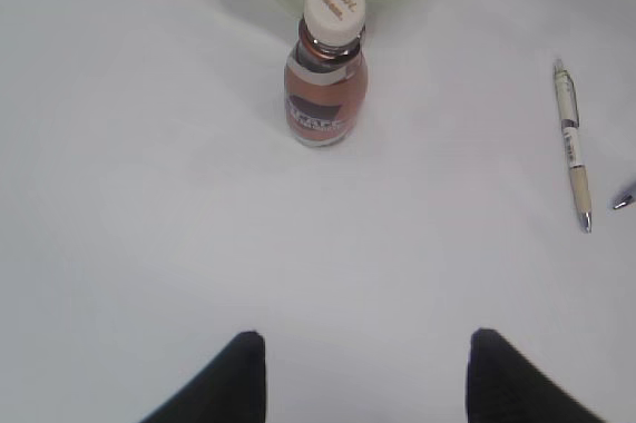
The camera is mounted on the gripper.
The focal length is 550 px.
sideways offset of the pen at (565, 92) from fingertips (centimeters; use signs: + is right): 17.2
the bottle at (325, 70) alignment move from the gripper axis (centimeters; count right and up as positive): (-2.2, 4.2)
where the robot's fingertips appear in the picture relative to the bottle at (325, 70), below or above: below
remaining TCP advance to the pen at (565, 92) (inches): 14.9
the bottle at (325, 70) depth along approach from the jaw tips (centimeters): 23.3
